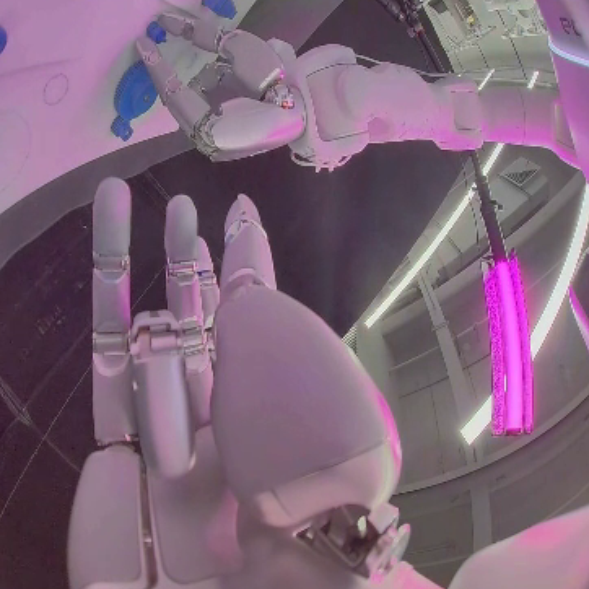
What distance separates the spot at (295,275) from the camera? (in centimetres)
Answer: About 116.5 cm.
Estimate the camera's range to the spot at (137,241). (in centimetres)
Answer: About 68.2 cm.
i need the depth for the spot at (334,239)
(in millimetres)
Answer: About 1129 mm.
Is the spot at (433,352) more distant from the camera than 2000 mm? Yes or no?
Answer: Yes.
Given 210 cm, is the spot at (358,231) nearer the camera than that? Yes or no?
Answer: Yes.
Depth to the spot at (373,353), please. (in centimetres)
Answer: About 233.7 cm.
